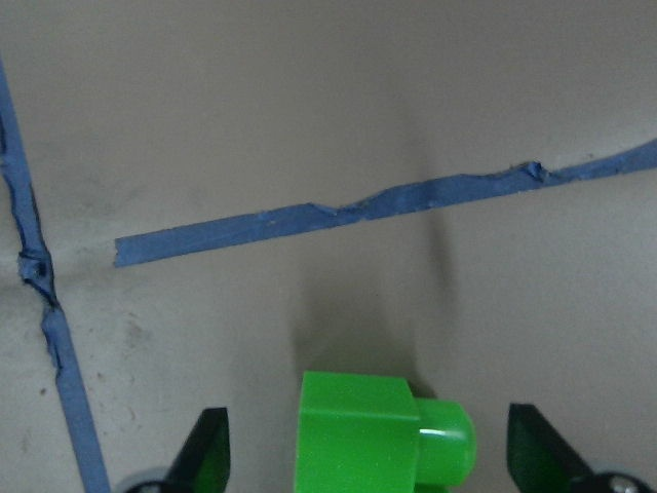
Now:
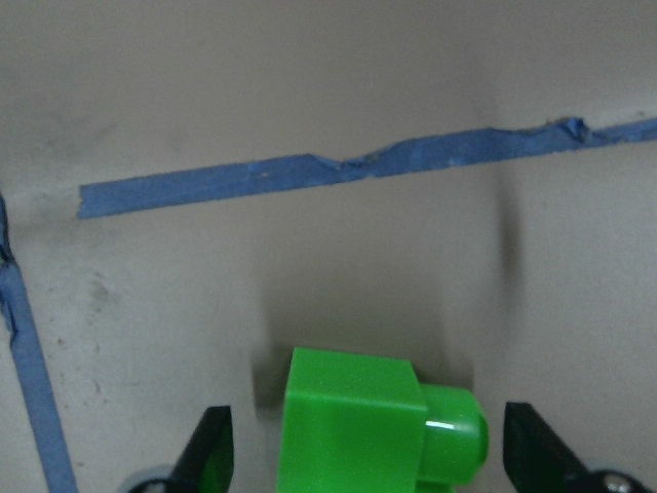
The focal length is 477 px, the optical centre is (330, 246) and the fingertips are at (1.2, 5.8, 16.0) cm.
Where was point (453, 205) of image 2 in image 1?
[434, 241]
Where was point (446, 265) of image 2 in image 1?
[431, 292]
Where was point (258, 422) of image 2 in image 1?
[275, 438]
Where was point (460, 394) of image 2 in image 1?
[450, 405]
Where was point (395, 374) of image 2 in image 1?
[392, 390]
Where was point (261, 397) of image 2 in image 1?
[276, 416]
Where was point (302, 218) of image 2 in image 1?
[306, 258]
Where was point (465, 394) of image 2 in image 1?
[454, 405]
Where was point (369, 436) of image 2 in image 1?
[371, 445]
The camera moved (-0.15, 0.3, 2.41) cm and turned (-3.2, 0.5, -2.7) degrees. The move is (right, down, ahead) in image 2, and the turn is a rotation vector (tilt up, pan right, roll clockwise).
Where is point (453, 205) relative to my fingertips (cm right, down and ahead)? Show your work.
Match in image 1: (434, 241)
Lens distortion: small
Corrected for the turn = (434, 241) rotated by (3.2, -0.5, 2.7) degrees = (431, 219)
Parallax in x = 431 - 453 = -22 px
Pixels from centre = 431 - 330 = 101 px
Depth = (focal length * move right - pixels from centre * move ahead) / parallax = (477 * (-0.15) - 101 * 2.41) / (-22) = (-71.55 - 243.41) / (-22) = -314.96 / (-22) = 14.3 cm
Right of the camera = (x - centre x) * depth / focal length = (453 - 330) * 14.3 / 477 = 3.7 cm
Down from the camera = (y - centre y) * depth / focal length = (205 - 246) * 14.3 / 477 = -1.2 cm
Offset = (right, down, depth) - fingertips = (3.7, -1.2, 14.3) - (1.2, 5.8, 16.0) = (2.5, -7.0, -1.7) cm
Between the fingers? no
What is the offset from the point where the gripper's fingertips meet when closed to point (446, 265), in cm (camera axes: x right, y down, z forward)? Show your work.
Match in image 1: (431, 292)
Lens distortion: small
Corrected for the turn = (431, 292) rotated by (3.2, -0.5, 2.7) degrees = (425, 270)
Parallax in x = 425 - 446 = -21 px
Pixels from centre = 425 - 330 = 95 px
Depth = (focal length * move right - pixels from centre * move ahead) / parallax = (477 * (-0.15) - 95 * 2.41) / (-21) = (-71.55 - 228.95) / (-21) = -300.5 / (-21) = 14.3 cm
Right of the camera = (x - centre x) * depth / focal length = (446 - 330) * 14.3 / 477 = 3.5 cm
Down from the camera = (y - centre y) * depth / focal length = (265 - 246) * 14.3 / 477 = 0.6 cm
Offset = (right, down, depth) - fingertips = (3.5, 0.6, 14.3) - (1.2, 5.8, 16.0) = (2.3, -5.2, -1.7) cm
Between the fingers? no
